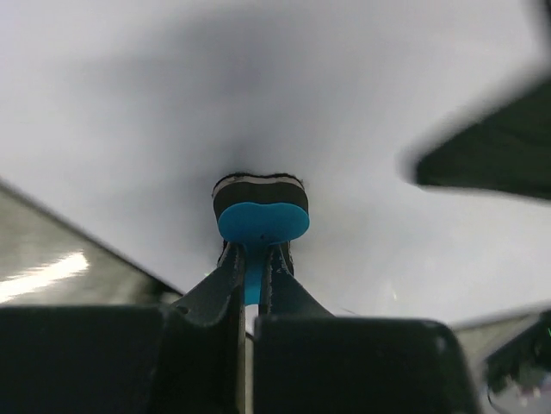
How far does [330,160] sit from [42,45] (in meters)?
0.10

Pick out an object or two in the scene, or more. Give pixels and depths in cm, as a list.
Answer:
- little blue eraser (261,221): 12.9 cm

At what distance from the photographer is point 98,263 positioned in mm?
181

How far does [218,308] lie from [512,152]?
0.11m

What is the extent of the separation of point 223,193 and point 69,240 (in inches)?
3.80

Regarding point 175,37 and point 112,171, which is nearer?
point 175,37

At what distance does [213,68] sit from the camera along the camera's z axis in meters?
0.10

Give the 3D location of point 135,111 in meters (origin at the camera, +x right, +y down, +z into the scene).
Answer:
(-0.048, -0.034, 0.117)

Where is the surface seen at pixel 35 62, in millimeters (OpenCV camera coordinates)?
(-79, -48, 110)

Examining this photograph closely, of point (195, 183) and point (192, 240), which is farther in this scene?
point (192, 240)

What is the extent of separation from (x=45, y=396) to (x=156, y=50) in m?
0.10

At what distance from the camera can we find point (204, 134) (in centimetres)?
11.9

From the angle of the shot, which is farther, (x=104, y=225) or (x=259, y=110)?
(x=104, y=225)

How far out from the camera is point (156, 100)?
0.370 ft

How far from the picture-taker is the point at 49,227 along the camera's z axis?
166mm

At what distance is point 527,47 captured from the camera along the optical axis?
0.10 m

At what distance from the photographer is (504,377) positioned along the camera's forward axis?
45.3 centimetres

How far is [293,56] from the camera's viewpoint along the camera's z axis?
0.326 ft
